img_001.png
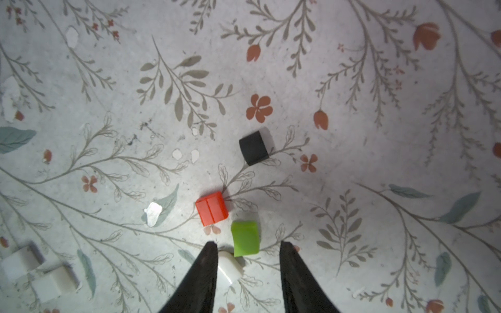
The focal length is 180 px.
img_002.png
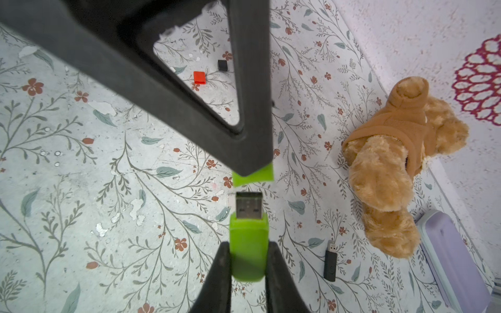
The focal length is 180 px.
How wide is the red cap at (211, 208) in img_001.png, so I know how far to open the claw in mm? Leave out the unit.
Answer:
18
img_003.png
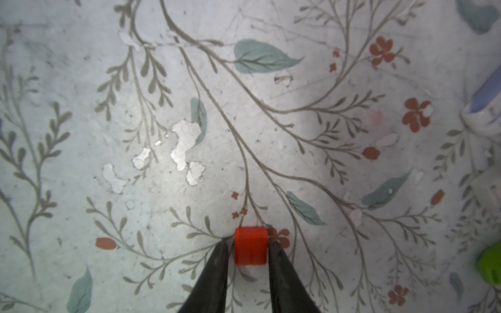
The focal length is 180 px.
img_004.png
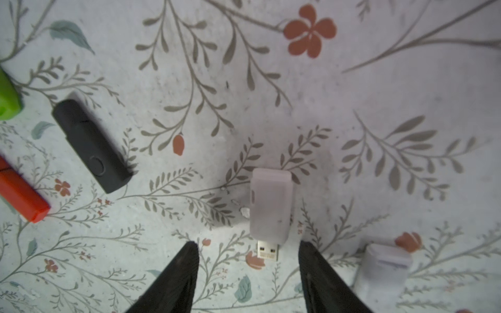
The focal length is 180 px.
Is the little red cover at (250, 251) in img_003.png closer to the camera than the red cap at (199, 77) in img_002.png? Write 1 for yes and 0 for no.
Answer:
1
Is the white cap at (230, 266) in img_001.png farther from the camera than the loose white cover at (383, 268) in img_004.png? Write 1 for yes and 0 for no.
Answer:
1
